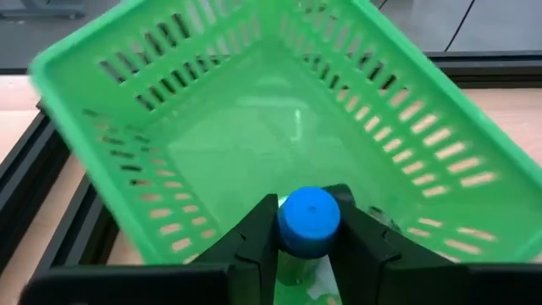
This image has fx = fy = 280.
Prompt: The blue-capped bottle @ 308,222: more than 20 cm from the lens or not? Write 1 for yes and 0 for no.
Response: 0

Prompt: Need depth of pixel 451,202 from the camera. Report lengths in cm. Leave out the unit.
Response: 13.0

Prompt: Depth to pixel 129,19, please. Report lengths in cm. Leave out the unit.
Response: 13.4

